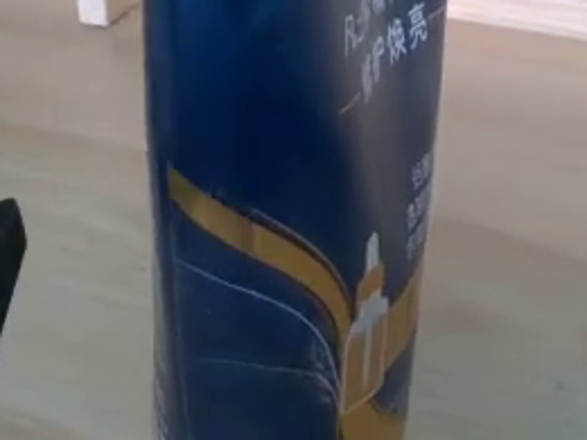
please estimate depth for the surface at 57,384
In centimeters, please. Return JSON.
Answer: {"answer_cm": 21.4}
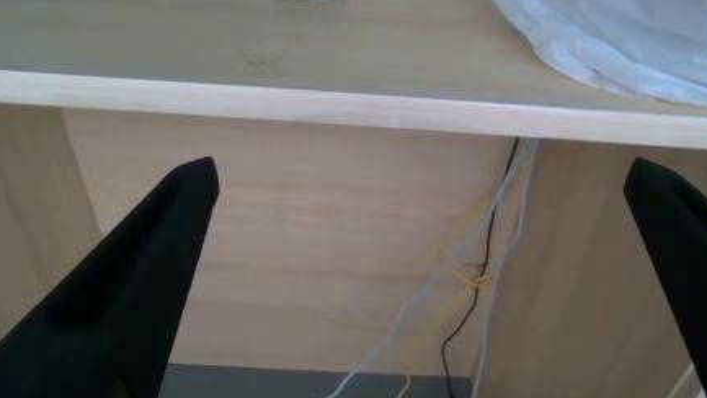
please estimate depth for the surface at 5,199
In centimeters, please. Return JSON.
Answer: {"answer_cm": 71.0}
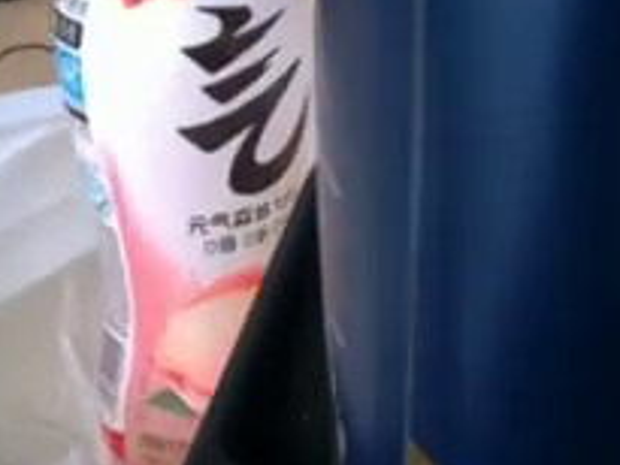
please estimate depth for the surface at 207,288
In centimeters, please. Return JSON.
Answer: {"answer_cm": 26.3}
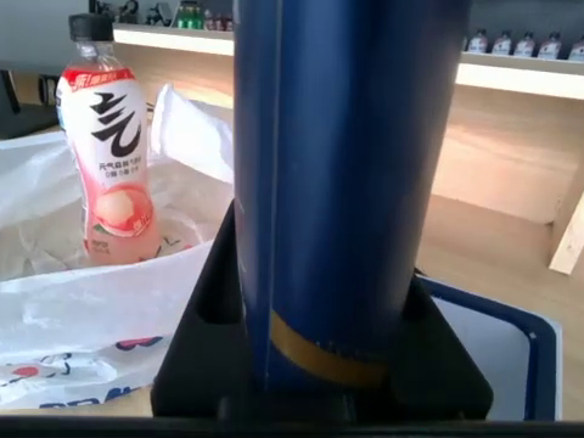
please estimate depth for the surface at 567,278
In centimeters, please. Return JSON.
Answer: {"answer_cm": 39.0}
